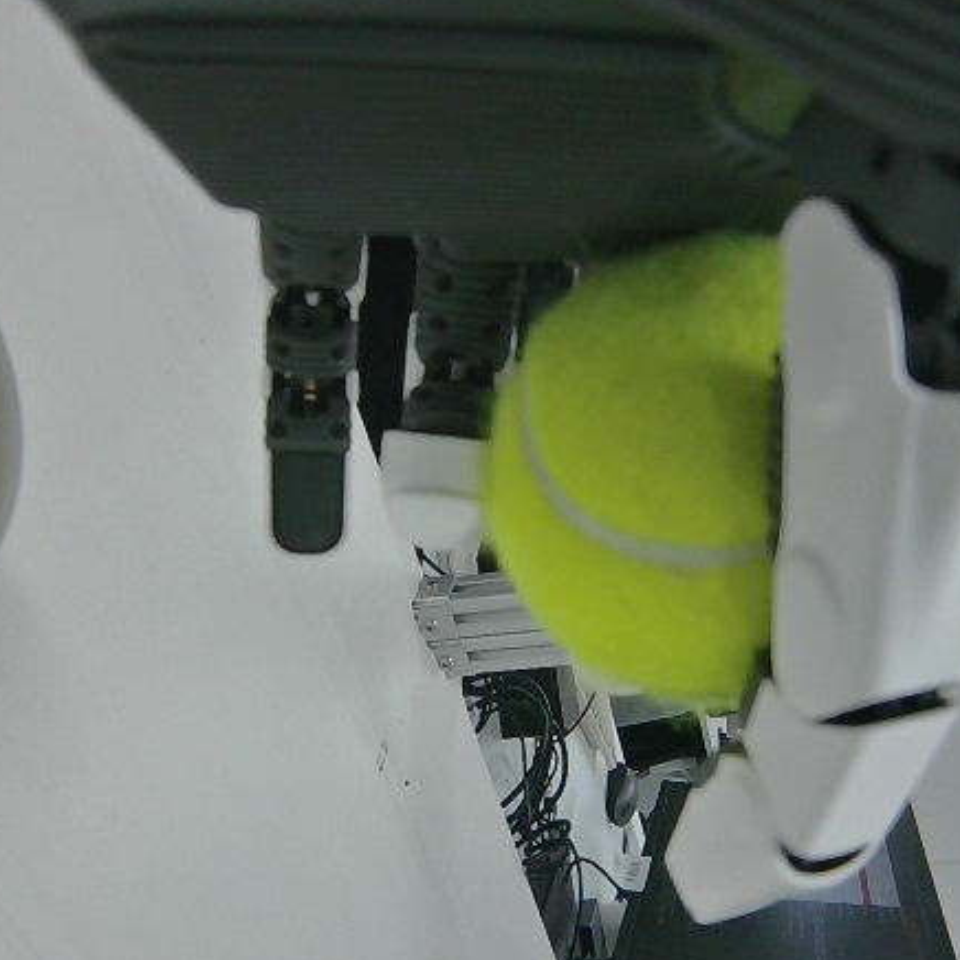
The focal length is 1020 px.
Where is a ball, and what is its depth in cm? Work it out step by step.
Location: (635, 426)
Endpoints: (624, 678), (639, 253)
Span in pixels = sqrt((639 - 624)**2 + (678 - 253)**2) = 425 px
Physical span ~ 4.7 cm
Depth = focal length * physical span / span in pixels = 1020 * 4.7 / 425 = 11.3 cm
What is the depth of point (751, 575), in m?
0.10
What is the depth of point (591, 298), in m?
0.11
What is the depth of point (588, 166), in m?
0.09
